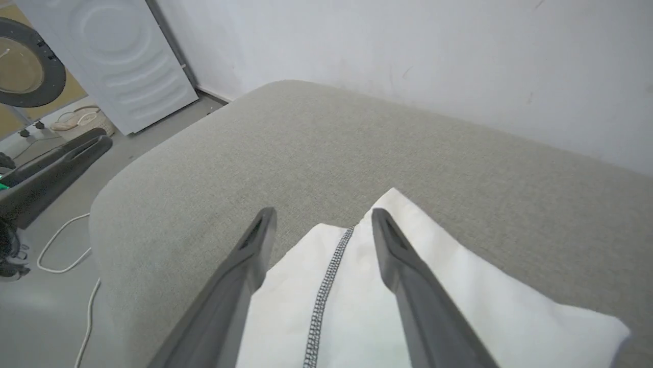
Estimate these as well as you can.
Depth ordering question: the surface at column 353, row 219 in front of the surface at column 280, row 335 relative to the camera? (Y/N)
N
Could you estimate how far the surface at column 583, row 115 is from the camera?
34.9 centimetres
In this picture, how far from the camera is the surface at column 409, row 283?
7.4 centimetres
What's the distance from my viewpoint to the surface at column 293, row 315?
19.9 centimetres
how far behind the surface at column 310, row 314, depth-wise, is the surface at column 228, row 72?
92.6 centimetres
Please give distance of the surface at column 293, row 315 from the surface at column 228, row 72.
117.5 centimetres
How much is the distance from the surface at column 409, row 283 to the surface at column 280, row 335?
15.6 centimetres
